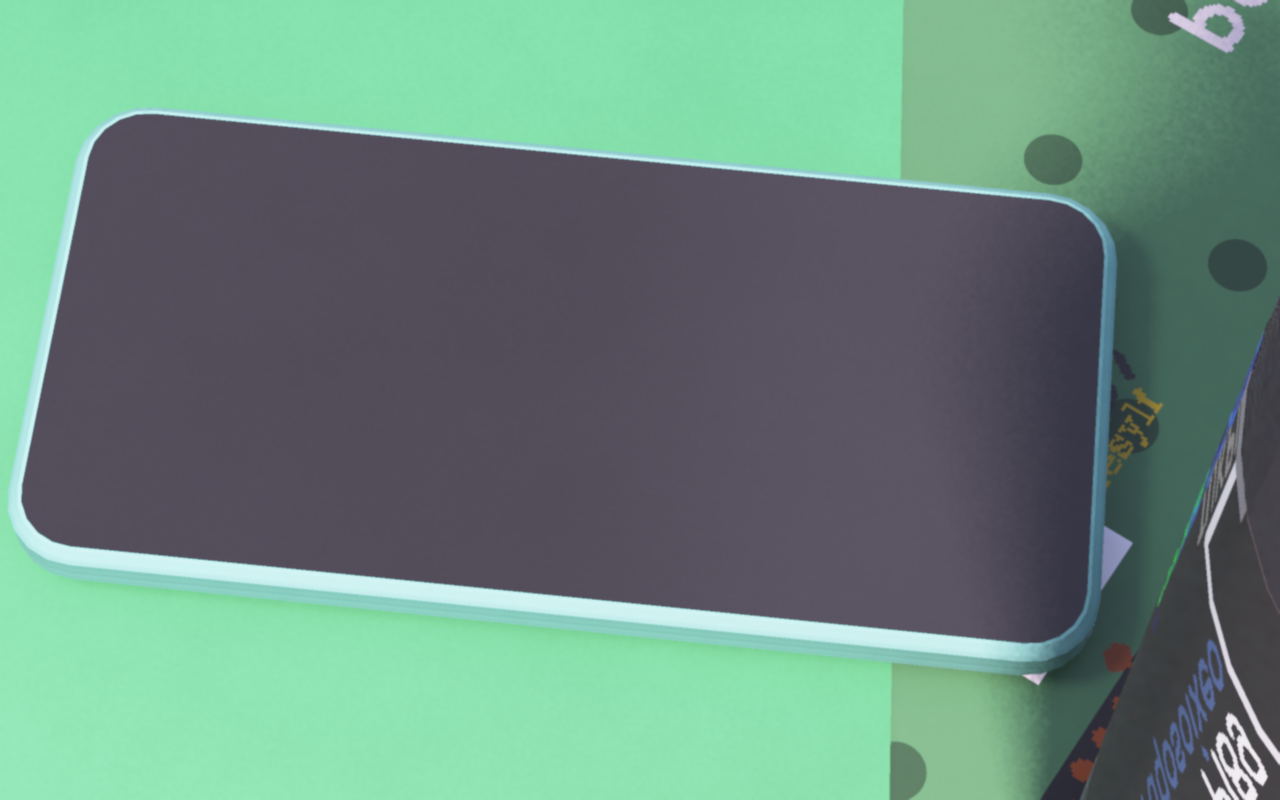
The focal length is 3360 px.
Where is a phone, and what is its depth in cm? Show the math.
Pixel: (575, 391)
Endpoints: (40, 335), (1107, 441)
Apparent size = sqrt((1107 - 40)^2 + (441 - 335)^2) = 1072 px
Physical size ≈ 14.7 cm
Depth = focal length * physical size / apparent size = 3360 * 14.7 / 1072 = 46.1 cm
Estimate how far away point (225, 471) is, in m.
0.455
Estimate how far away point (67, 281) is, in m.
0.467
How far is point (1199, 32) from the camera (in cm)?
49.7
